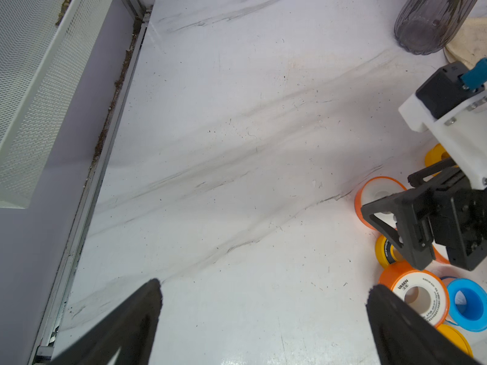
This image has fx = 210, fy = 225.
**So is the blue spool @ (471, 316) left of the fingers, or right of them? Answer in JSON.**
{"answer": "right"}

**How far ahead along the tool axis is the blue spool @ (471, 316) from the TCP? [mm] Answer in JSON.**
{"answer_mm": 90}

